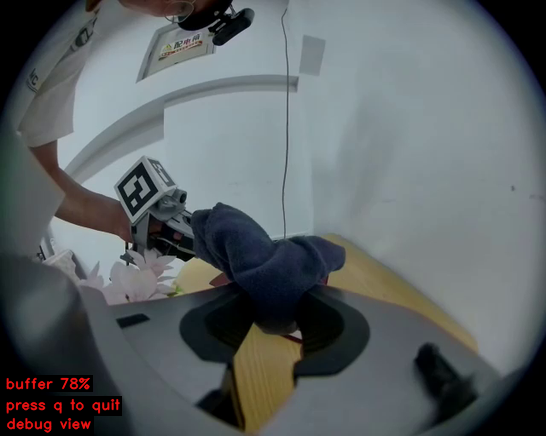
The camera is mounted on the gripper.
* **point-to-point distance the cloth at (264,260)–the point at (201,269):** 39.1 cm
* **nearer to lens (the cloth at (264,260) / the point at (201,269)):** the cloth at (264,260)
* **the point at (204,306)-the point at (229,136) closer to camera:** the point at (204,306)
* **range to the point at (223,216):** 10.3 cm
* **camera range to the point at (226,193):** 57.6 cm
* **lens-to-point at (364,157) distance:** 34.7 cm
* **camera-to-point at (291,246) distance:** 9.3 cm
